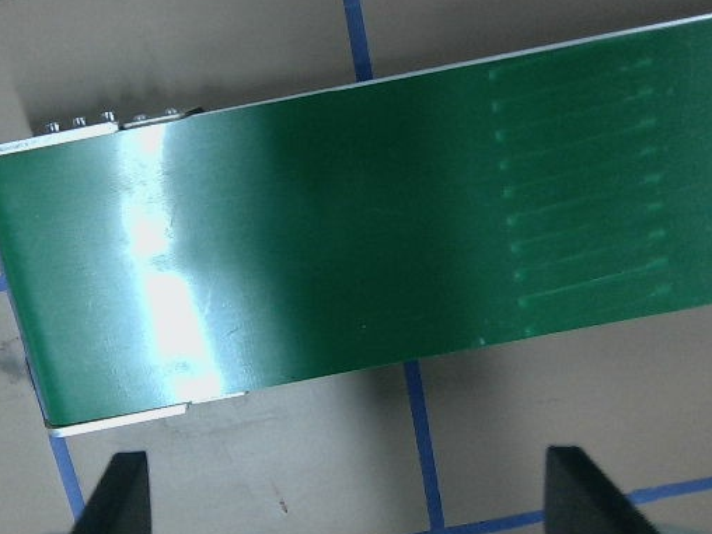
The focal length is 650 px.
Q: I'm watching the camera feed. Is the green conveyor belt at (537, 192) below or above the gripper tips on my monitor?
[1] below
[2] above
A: [2]
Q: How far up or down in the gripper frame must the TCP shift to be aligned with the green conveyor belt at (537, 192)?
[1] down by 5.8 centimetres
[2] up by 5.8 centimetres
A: [2]
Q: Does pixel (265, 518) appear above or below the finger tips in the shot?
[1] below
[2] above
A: [1]
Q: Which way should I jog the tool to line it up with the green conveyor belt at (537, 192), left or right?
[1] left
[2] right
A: [2]
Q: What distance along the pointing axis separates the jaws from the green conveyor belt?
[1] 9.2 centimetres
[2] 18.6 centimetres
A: [2]
